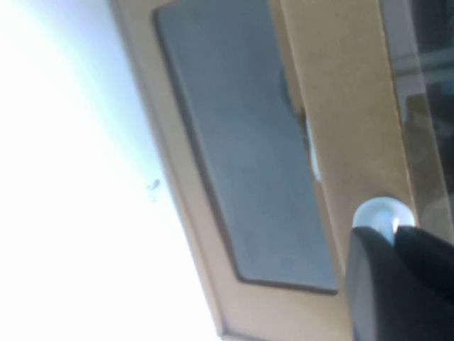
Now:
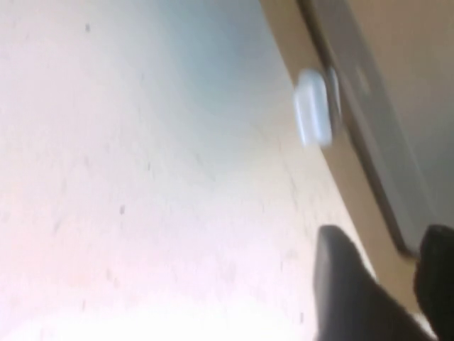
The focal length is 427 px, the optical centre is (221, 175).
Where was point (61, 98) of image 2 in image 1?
out of view
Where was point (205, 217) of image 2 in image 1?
out of view
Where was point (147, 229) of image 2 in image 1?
out of view
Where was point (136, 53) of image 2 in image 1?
out of view
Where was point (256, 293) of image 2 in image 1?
out of view
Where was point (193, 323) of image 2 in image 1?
out of view
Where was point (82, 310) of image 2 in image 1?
out of view
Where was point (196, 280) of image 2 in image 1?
out of view
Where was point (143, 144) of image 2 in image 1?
out of view
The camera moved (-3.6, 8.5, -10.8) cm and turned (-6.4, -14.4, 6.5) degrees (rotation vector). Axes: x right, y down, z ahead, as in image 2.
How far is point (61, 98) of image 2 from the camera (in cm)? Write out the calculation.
Match in image 1: out of view, so can't triangulate
Estimated depth: about 27.8 cm
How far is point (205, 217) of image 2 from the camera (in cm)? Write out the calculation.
Match in image 1: out of view, so can't triangulate
Estimated depth: about 33.6 cm
